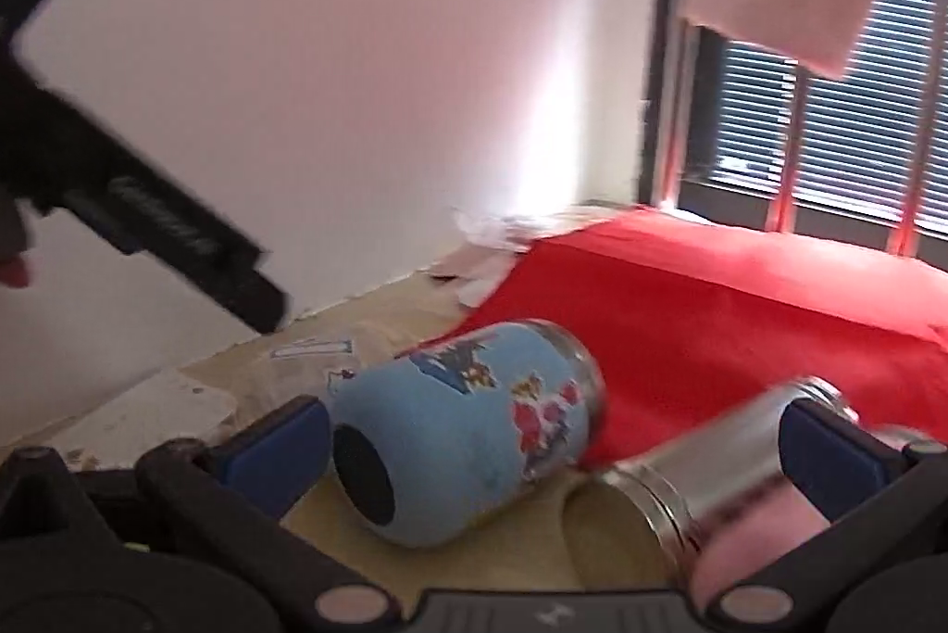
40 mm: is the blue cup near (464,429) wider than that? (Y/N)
Y
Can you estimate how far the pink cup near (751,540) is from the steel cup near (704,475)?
~50 mm
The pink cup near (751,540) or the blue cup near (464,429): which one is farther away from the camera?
the blue cup
